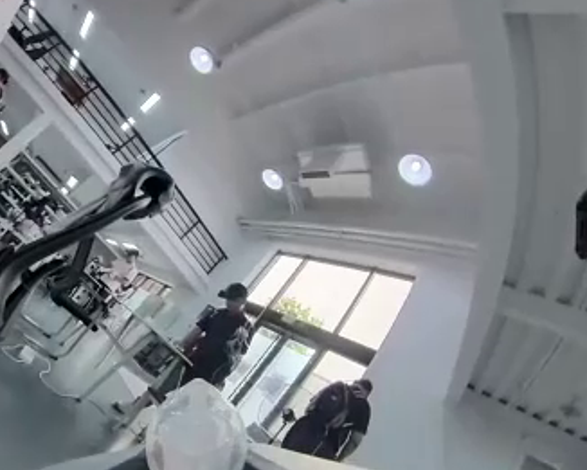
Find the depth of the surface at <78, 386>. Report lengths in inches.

~53.0 in

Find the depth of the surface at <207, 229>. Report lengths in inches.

~272.9 in

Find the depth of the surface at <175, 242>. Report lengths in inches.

~240.3 in

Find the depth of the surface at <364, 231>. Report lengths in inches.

~231.2 in

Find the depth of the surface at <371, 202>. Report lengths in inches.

~256.9 in

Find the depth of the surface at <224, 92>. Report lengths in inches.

~257.3 in

